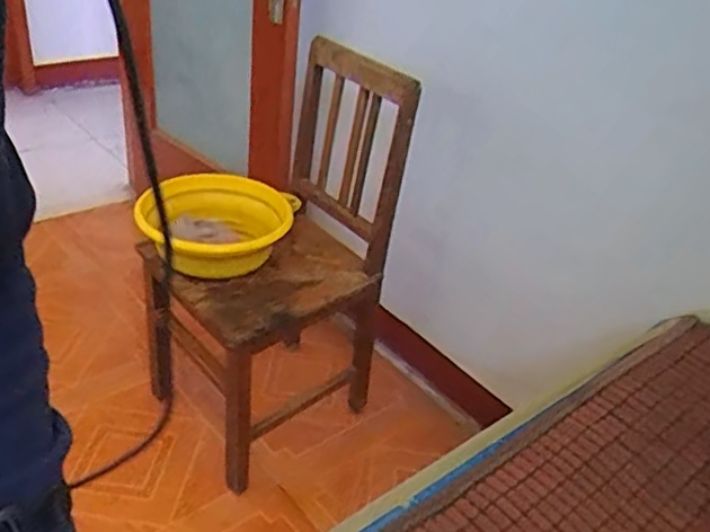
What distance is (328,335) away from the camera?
5.870ft

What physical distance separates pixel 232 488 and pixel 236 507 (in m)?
0.05

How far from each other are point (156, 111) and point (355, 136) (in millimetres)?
973

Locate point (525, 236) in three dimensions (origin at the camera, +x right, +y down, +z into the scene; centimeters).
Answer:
(32.2, -5.6, 129.7)

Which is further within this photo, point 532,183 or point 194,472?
point 194,472

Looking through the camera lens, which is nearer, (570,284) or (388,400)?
(570,284)

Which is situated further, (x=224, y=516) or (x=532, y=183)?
(x=224, y=516)

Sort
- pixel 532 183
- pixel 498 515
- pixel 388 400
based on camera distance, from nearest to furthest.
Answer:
pixel 498 515
pixel 532 183
pixel 388 400

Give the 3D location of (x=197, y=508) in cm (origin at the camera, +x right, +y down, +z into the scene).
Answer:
(-32.8, 50.6, 143.4)

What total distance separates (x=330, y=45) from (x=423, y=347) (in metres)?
0.81

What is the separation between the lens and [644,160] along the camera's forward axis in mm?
690

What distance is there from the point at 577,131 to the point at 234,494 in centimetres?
106.1

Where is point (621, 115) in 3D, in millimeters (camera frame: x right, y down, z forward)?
(262, -148, 677)

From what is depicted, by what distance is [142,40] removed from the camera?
6.917 feet

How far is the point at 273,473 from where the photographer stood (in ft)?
5.08

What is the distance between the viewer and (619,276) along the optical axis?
3.421 ft

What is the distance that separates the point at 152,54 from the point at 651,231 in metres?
1.71

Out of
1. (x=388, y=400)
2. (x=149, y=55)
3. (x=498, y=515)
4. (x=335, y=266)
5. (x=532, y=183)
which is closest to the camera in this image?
(x=498, y=515)

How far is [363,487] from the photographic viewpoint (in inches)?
62.08

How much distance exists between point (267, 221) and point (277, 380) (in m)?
0.48

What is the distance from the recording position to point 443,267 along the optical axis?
1719 millimetres

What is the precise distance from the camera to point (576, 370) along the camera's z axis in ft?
4.75

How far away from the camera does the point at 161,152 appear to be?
2128mm
